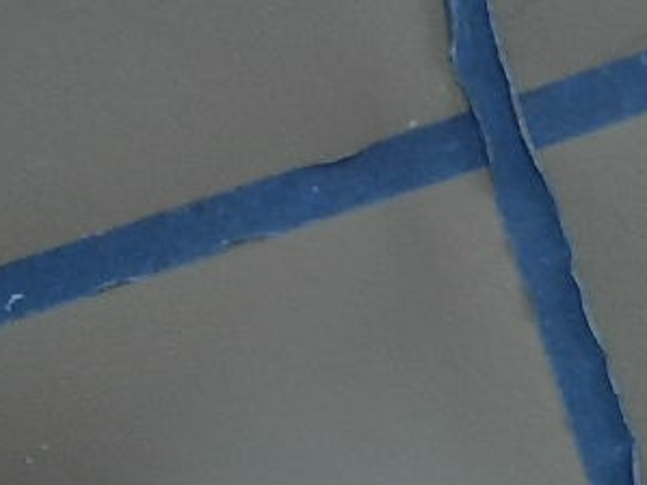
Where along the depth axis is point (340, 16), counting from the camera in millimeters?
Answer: 169 mm
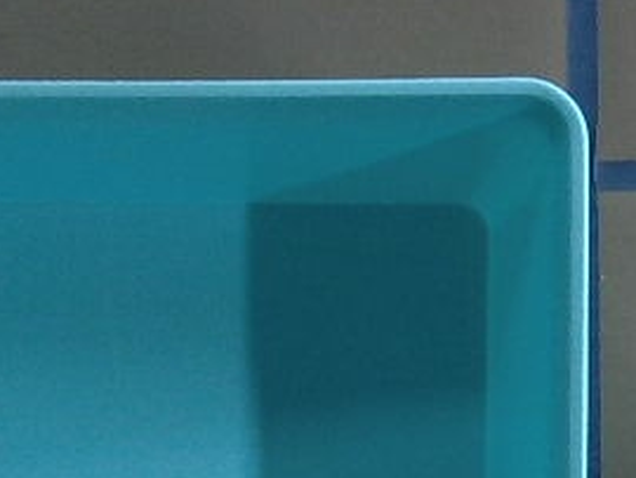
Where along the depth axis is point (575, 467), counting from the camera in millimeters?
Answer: 252 mm
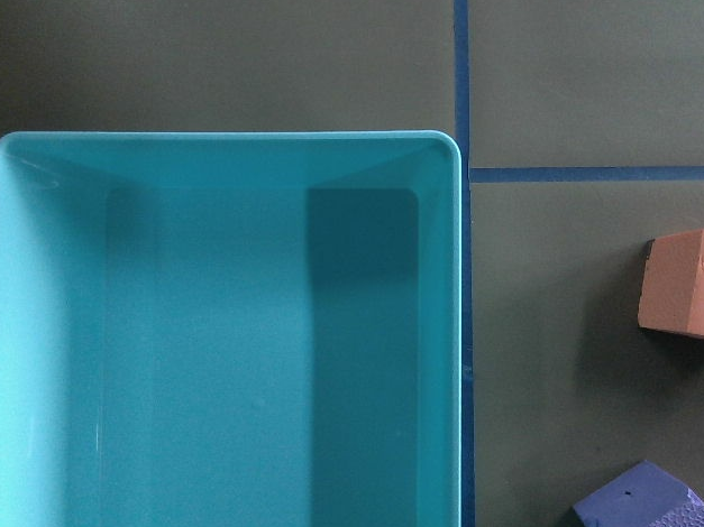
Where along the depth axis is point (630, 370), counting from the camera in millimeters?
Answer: 356 mm
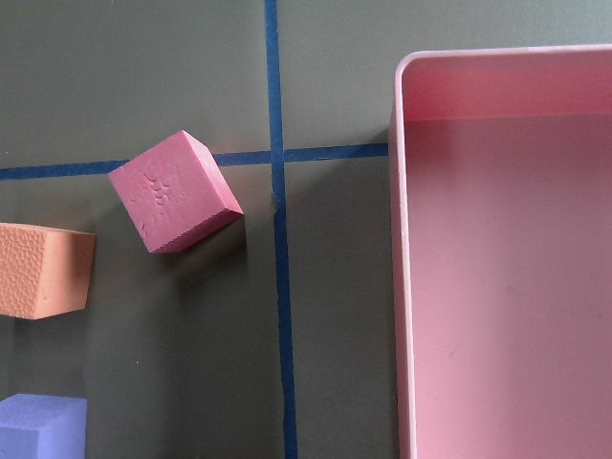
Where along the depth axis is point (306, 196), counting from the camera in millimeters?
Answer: 349 mm
